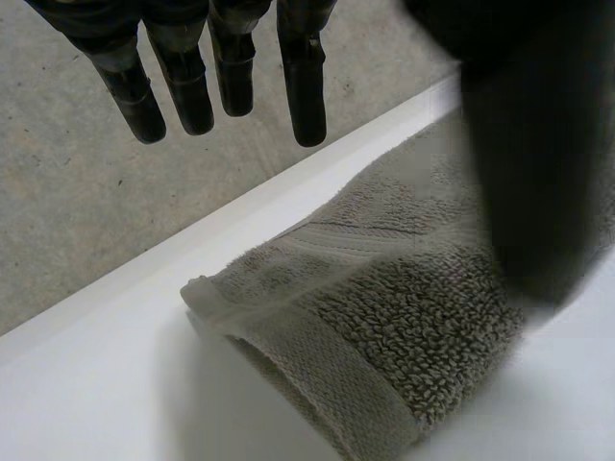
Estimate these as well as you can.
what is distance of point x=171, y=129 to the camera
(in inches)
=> 21 in from the camera.
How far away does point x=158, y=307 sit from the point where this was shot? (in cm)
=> It's about 29 cm away.
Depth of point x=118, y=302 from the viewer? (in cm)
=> 35 cm, roughly.
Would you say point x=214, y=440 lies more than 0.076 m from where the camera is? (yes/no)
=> Yes
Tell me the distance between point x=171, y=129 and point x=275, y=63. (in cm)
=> roughly 20 cm
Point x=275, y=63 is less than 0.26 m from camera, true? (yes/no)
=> No
